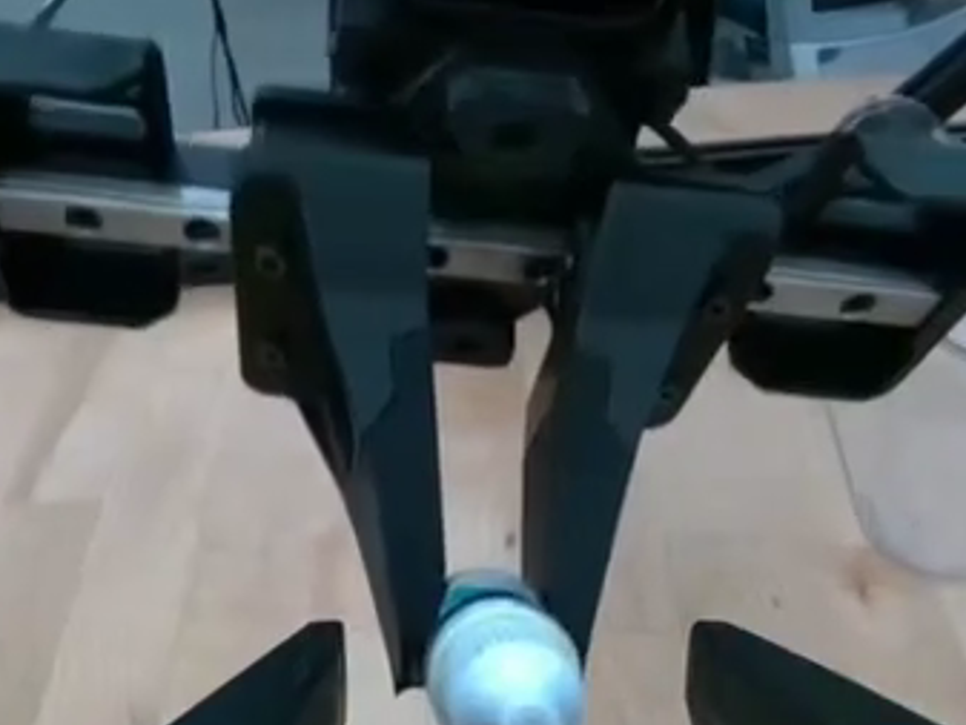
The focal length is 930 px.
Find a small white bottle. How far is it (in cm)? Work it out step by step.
Pixel: (508, 683)
Endpoints: (428, 670), (580, 670)
Size in pixels = 580 - 428 = 152 px
True size ≈ 1.8 cm
Distance = focal length * true size / size in pixels = 930 * 1.8 / 152 = 11.0 cm
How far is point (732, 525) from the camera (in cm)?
36.2
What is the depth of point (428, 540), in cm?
13.1
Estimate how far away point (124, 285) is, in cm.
18.3
